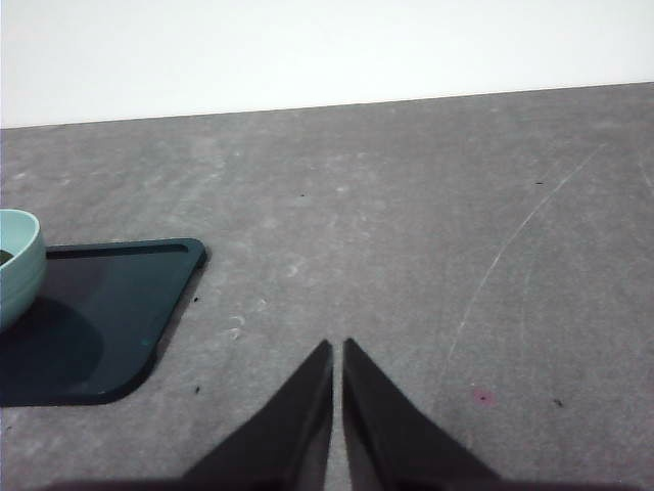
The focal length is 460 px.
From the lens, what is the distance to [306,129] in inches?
24.25

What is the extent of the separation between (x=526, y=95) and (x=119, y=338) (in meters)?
0.590

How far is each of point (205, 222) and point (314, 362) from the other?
34.8 centimetres

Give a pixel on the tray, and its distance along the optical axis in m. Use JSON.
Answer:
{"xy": [93, 308], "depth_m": 0.333}

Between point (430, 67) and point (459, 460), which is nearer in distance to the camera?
point (459, 460)

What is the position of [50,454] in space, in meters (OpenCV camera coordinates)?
(-0.147, 0.109, 0.239)

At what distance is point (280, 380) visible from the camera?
26.6 centimetres

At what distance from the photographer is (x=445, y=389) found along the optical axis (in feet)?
0.818

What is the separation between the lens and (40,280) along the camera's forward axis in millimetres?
316

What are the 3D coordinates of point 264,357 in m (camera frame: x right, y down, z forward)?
(-0.043, 0.069, 0.281)

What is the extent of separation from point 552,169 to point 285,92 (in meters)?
0.398

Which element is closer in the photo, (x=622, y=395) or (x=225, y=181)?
(x=622, y=395)

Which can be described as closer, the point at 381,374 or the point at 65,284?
the point at 381,374

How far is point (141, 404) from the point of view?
261mm

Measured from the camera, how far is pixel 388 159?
51.0cm

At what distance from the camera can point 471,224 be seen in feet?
1.258

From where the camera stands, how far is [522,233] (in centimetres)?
36.5

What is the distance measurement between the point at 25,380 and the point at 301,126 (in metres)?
0.445
